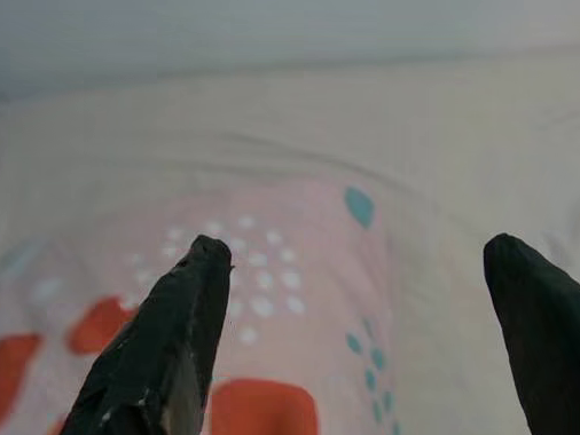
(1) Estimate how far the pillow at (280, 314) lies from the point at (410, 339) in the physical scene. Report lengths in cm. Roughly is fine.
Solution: 19cm
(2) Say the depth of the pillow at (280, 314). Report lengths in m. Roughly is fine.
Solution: 0.28m
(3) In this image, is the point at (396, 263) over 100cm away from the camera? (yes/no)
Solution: no
